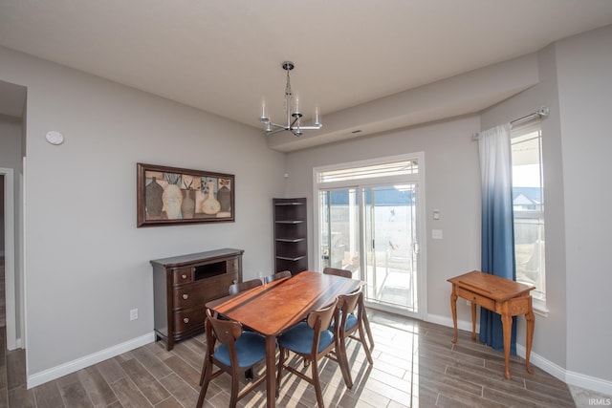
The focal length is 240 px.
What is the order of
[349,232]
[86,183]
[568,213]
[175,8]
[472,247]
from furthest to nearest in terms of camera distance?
[349,232]
[472,247]
[86,183]
[568,213]
[175,8]

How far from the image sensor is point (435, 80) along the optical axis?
8.98ft

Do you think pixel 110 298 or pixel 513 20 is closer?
pixel 513 20

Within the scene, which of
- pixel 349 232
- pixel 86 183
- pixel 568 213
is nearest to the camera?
pixel 568 213

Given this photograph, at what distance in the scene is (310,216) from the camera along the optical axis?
4.43m

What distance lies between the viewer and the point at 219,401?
75.9 inches

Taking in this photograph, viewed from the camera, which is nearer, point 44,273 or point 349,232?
point 44,273

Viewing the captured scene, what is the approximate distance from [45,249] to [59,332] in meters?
0.80

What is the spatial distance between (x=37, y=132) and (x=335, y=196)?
360 centimetres

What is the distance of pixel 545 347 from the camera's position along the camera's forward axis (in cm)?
223

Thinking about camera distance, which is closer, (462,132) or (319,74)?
(319,74)

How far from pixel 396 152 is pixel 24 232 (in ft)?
13.6

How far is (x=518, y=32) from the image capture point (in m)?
1.99

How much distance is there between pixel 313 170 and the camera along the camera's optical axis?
174 inches

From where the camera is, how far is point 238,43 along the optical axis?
2064 millimetres

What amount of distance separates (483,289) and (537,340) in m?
0.71

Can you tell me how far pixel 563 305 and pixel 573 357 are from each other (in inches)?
16.6

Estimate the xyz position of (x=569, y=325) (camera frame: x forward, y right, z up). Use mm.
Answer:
(2055, 2229, -1027)

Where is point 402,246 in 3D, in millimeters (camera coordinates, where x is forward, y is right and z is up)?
(3508, 1388, -622)

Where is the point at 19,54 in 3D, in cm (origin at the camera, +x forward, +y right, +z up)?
(214, -252, 131)

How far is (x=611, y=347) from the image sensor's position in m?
1.90

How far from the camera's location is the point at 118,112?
2682 millimetres

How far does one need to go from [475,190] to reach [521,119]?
0.86m
